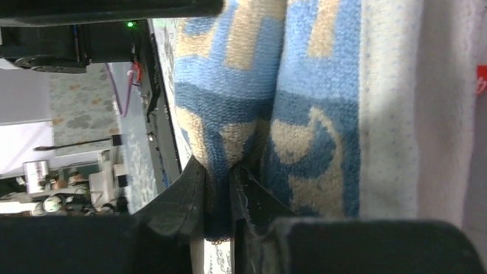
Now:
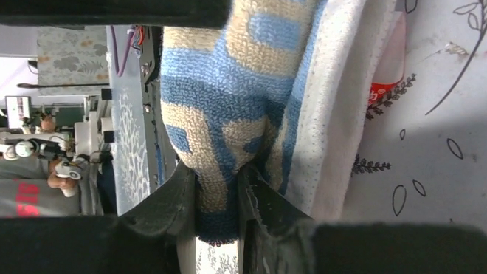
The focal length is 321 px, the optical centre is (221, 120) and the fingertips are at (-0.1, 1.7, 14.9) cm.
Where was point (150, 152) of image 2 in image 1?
[158, 179]
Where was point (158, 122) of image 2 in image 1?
[161, 147]
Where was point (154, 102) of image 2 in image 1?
[156, 129]
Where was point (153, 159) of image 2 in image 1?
[161, 184]
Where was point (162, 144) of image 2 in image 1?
[167, 167]
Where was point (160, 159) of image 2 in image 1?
[167, 182]
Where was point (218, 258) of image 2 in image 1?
[226, 259]
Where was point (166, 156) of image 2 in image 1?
[171, 177]
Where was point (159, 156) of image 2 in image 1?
[165, 179]
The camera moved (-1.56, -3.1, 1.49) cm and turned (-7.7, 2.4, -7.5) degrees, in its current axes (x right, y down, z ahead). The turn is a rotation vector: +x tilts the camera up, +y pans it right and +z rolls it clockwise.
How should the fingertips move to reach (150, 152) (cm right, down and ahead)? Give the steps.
Match in image 1: (158, 179)
Lens distortion: small
With the camera's turn undone = (158, 179) rotated by (7.7, -2.4, 7.5) degrees = (141, 126)
Disparity in y = 126 - 152 = -26 px
Pixels from centre = 126 - 120 = 6 px
Depth = (focal length * move down - pixels from centre * move ahead) / disparity = (321 * (-3.1) - 6 * 1.49) / (-26) = (-995.1 - 8.94) / (-26) = -1004.04 / (-26) = 38.6 cm
Right of the camera = (x - centre x) * depth / focal length = (150 - 221) * 38.6 / 321 = -8.5 cm
Down from the camera = (y - centre y) * depth / focal length = (152 - 120) * 38.6 / 321 = 3.8 cm
Offset = (right, down, depth) - fingertips = (-8.5, 3.8, 38.6) - (-0.1, 1.7, 14.9) = (-8.4, 2.1, 23.7) cm
If I closed now, would that point be between the fingertips? no
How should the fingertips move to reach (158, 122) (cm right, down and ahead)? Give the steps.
Match in image 1: (161, 147)
Lens distortion: small
With the camera's turn undone = (161, 147) rotated by (7.7, -2.4, 7.5) degrees = (147, 95)
Disparity in y = 95 - 122 = -27 px
Pixels from centre = 95 - 120 = -25 px
Depth = (focal length * move down - pixels from centre * move ahead) / disparity = (321 * (-3.1) - (-25) * 1.49) / (-27) = (-995.1 - (-37.25)) / (-27) = -957.85 / (-27) = 35.5 cm
Right of the camera = (x - centre x) * depth / focal length = (158 - 221) * 35.5 / 321 = -7.0 cm
Down from the camera = (y - centre y) * depth / focal length = (122 - 120) * 35.5 / 321 = 0.2 cm
Offset = (right, down, depth) - fingertips = (-7.0, 0.2, 35.5) - (-0.1, 1.7, 14.9) = (-6.9, -1.5, 20.6) cm
If I closed now, would that point be between the fingertips? no
